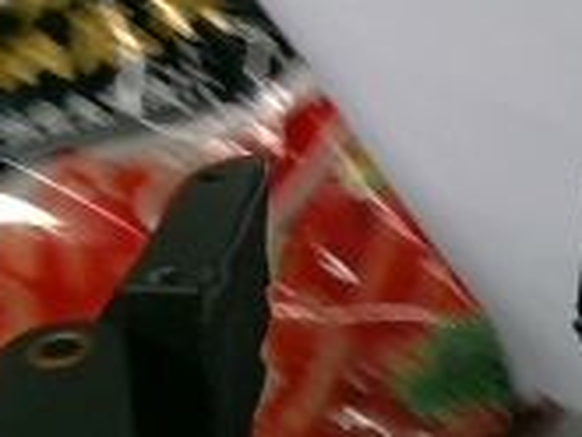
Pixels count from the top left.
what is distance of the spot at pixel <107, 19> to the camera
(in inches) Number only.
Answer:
7.0
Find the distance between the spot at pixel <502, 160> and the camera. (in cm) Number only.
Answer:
18.5
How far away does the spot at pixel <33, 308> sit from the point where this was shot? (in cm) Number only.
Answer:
13.9
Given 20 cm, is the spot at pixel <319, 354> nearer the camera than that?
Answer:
yes
